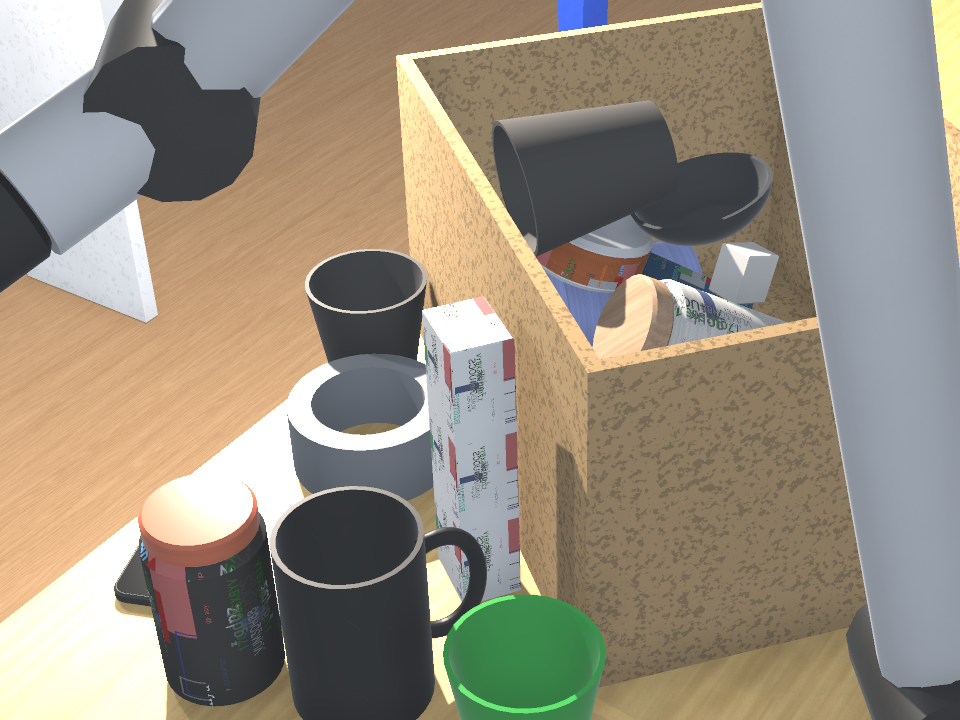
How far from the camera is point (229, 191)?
316.3 centimetres

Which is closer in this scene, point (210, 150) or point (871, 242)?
point (871, 242)

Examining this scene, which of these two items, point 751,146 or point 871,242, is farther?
point 751,146

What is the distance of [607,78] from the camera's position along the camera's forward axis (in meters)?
1.091

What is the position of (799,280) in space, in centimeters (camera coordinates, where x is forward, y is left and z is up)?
(116.7, -24.7, 6.1)

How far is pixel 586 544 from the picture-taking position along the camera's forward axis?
791mm

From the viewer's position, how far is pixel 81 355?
2.679 m

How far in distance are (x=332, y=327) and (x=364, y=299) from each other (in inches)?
2.83

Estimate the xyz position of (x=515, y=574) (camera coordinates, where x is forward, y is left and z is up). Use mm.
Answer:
(912, -21, -129)

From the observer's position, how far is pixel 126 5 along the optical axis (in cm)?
54.0

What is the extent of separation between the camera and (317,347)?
8.773 feet

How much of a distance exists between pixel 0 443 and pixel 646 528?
189.3 centimetres

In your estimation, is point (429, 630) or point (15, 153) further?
point (429, 630)

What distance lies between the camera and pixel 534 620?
0.809 meters

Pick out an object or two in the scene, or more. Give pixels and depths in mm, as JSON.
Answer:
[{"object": "bowl", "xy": [709, 200], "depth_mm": 1070}, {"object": "mug", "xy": [367, 623], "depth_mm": 780}]

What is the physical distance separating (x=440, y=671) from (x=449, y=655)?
0.330 feet

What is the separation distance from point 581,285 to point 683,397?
0.272m

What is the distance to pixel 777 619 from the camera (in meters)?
0.866
